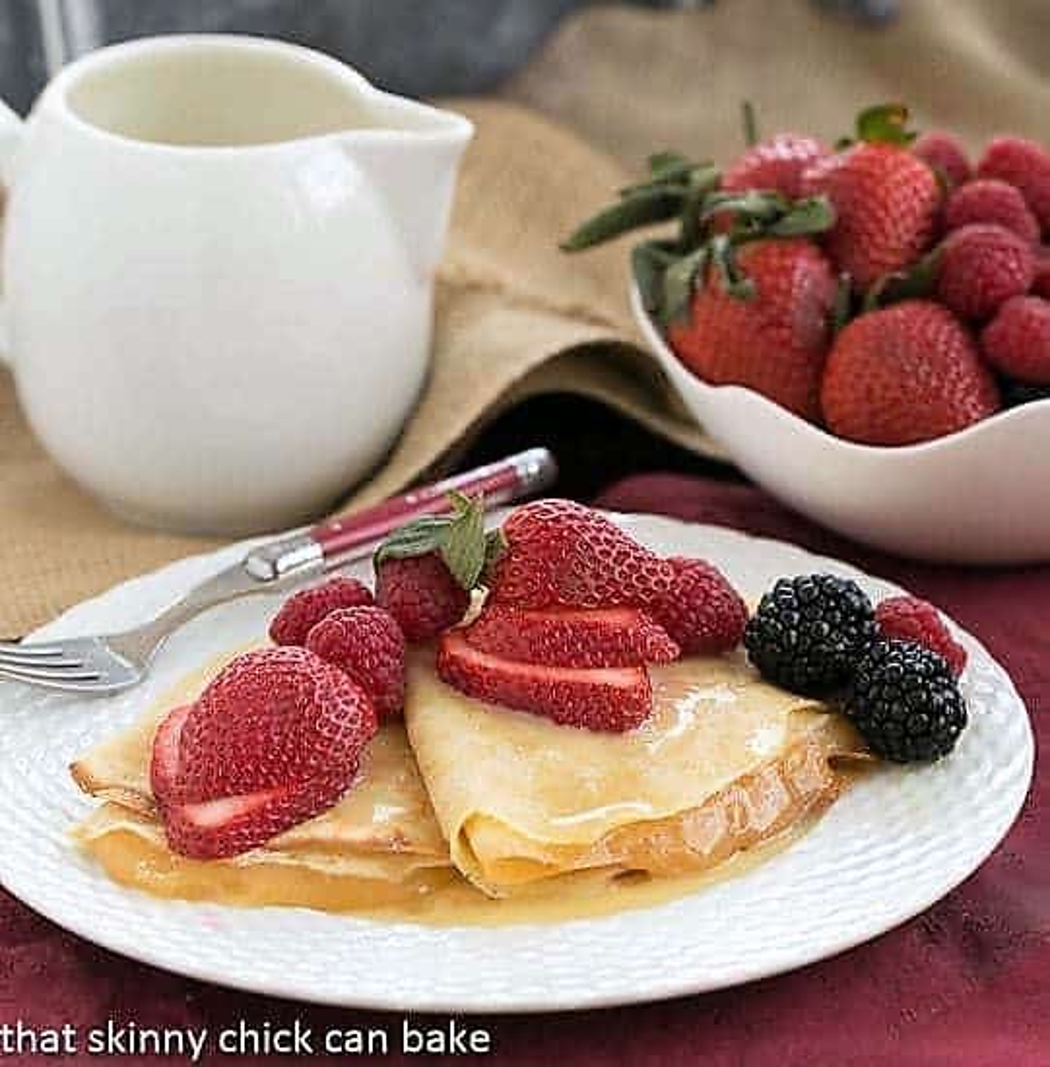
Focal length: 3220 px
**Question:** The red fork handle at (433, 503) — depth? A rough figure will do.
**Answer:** 80cm.

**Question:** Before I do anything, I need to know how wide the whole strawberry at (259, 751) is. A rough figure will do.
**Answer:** 3cm.

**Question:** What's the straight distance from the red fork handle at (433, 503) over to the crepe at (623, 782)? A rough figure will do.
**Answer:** 15cm.

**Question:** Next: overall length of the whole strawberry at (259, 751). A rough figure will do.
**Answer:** 5cm.

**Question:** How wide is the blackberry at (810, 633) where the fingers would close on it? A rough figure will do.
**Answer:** 3cm.

